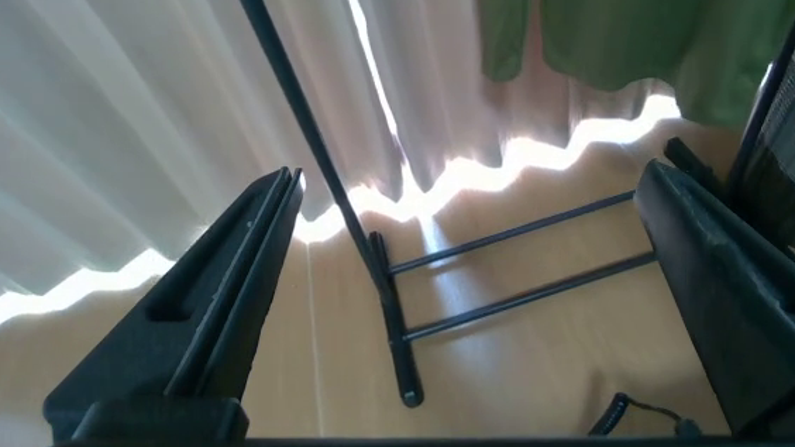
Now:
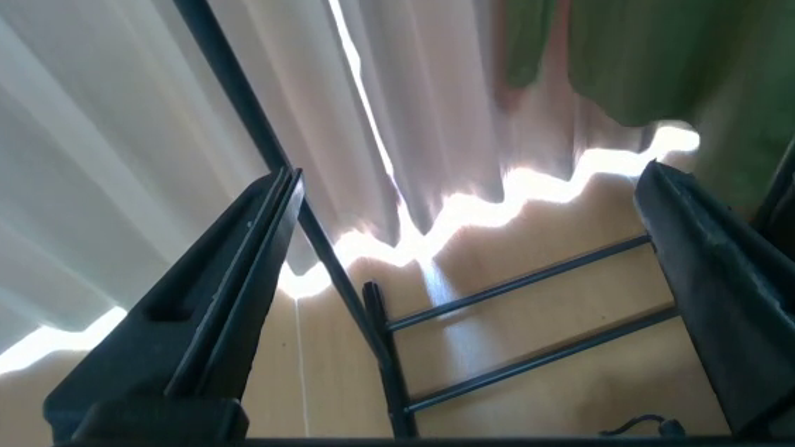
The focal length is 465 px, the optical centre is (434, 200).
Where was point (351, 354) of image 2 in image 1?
[357, 294]
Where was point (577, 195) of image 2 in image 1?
[570, 157]
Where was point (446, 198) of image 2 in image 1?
[447, 161]
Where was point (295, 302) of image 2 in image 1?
[306, 246]
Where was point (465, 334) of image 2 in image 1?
[461, 276]
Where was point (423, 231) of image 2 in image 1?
[424, 189]
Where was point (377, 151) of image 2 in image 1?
[383, 114]
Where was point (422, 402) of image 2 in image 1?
[419, 332]
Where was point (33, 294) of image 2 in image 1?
[77, 233]
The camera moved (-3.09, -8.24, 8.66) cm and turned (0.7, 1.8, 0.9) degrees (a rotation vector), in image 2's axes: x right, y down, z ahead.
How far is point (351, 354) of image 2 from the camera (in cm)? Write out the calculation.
Match in image 1: (357, 294)
Lens distortion: small
Corrected for the turn = (357, 294) rotated by (-0.7, -1.8, -0.9) degrees = (343, 302)
Disparity in y = 302 - 354 = -52 px
Pixels from centre = 302 - 200 = 102 px
Depth = (focal length * move down - pixels from centre * move ahead) / disparity = (465 * (-8.24) - 102 * 8.66) / (-52) = (-3831.6 - 883.32) / (-52) = -4714.92 / (-52) = 90.7 cm
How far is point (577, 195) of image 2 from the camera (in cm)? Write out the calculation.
Match in image 1: (570, 157)
Lens distortion: small
Corrected for the turn = (570, 157) rotated by (-0.7, -1.8, -0.9) degrees = (554, 161)
Disparity in y = 161 - 195 = -34 px
Pixels from centre = 161 - 200 = -39 px
Depth = (focal length * move down - pixels from centre * move ahead) / disparity = (465 * (-8.24) - (-39) * 8.66) / (-34) = (-3831.6 - (-337.74)) / (-34) = -3493.86 / (-34) = 102.8 cm
